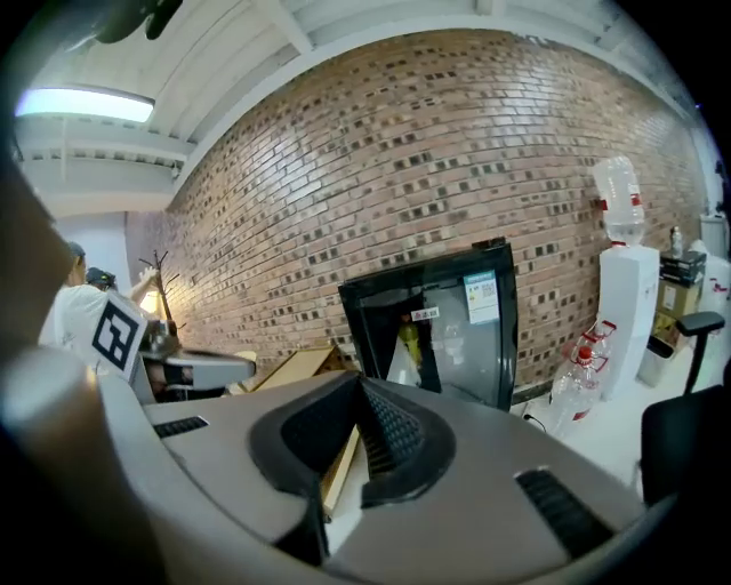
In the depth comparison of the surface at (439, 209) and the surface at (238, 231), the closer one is the surface at (439, 209).
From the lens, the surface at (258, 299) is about 1.088 metres away.
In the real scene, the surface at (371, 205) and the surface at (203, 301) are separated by 1.761 metres, point to point.
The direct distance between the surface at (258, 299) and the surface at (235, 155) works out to 1.090 metres.
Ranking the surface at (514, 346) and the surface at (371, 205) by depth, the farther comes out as the surface at (371, 205).
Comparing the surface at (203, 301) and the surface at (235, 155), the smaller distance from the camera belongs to the surface at (235, 155).
